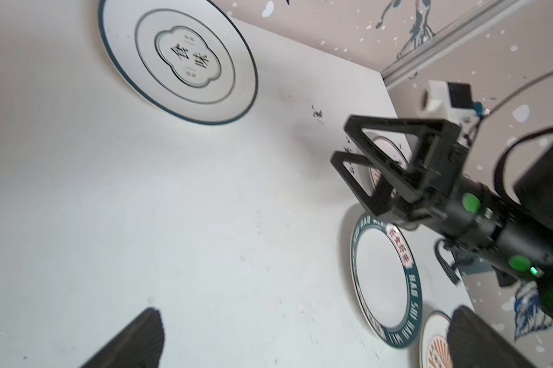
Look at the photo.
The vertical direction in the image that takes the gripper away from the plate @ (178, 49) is down.
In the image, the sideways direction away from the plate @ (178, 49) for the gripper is right.
